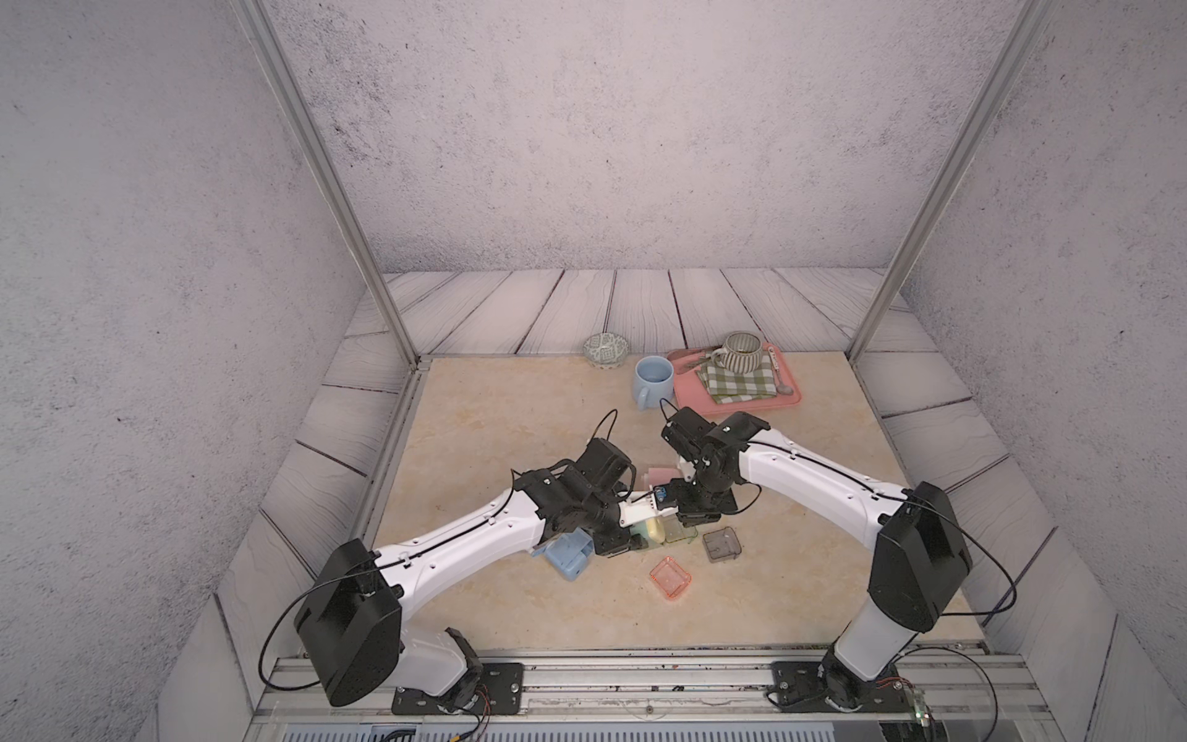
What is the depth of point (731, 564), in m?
0.880
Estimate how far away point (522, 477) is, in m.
0.608
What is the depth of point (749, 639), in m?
0.799
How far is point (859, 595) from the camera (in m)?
0.844
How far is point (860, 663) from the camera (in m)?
0.614
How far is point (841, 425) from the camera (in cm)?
109.7
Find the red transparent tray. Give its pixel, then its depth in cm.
(667, 574), 87.0 cm
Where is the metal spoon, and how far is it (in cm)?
(784, 391), 114.4 cm
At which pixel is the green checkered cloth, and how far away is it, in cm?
(723, 386), 114.7 cm
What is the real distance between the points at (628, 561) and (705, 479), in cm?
29.7
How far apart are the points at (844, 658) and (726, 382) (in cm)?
65.5
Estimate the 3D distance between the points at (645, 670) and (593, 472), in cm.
39.5
